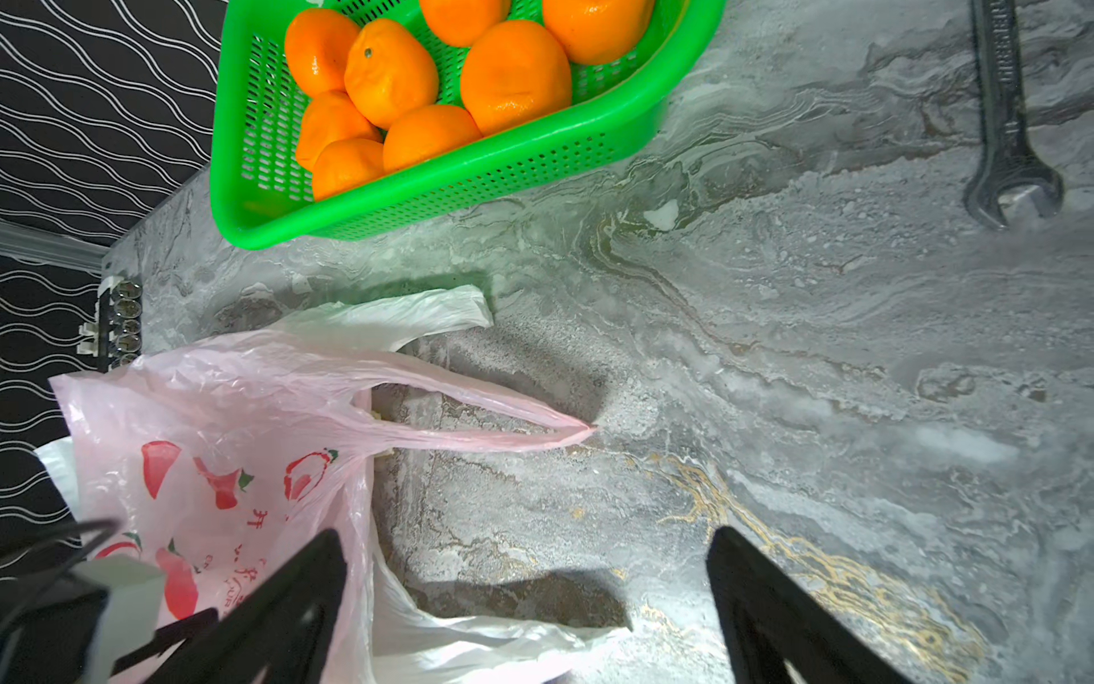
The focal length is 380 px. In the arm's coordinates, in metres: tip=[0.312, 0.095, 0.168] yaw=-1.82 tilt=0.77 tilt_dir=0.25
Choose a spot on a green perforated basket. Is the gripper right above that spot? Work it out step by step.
Green perforated basket: at (473, 171)
Where the gripper would land: (639, 471)
Gap right in the picture ≈ -0.067 m
Gap up in the picture ≈ 0.153 m
Picture right, in the arm's axes = (cos(yaw), sin(yaw)) = (cos(-1.82), sin(-1.82)) = (-0.247, -0.969)
Picture up, in the arm's axes = (-sin(yaw), cos(yaw)) = (0.969, -0.247)
Move = gap right * picture right + gap up * picture up = -0.067 * (-0.247, -0.969) + 0.153 * (0.969, -0.247) = (0.165, 0.027) m
New position = tip + move = (0.312, 0.095) + (0.165, 0.027) = (0.477, 0.122) m
Length of the move = sqrt(0.165^2 + 0.027^2) = 0.167 m
Lined up (within 0.02 m)? 0.167 >= 0.02, so no
